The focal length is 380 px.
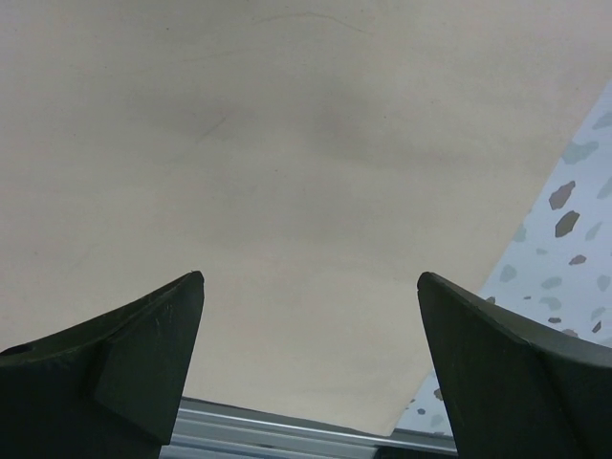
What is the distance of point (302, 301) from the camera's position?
0.289 meters

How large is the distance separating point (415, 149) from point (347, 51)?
0.224 feet

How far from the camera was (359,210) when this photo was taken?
246 mm

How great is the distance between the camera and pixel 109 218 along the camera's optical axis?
0.257m

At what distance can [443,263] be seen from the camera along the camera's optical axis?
0.266m

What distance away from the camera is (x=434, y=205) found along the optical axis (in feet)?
0.796

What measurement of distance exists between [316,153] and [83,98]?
139 mm

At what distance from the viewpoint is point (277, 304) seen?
29.2 centimetres

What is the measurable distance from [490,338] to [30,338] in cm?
38.2

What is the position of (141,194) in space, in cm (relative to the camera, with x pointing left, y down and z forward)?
(11.4, -2.7, 24.6)

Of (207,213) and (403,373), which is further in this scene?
(403,373)

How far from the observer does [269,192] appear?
9.52 inches

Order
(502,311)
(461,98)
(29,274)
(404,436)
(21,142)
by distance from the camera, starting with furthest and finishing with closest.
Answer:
(404,436)
(29,274)
(21,142)
(461,98)
(502,311)

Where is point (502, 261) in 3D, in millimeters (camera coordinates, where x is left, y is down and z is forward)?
(-134, 19, 266)

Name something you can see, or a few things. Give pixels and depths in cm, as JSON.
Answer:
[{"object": "metal rail", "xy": [287, 427], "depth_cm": 38.1}, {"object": "beige cloth wrap", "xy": [287, 134], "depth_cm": 22.1}, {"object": "speckled table", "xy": [574, 229], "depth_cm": 25.1}]

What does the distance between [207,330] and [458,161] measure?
0.230m

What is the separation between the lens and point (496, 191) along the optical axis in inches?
9.31

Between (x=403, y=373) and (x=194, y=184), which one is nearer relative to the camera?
(x=194, y=184)
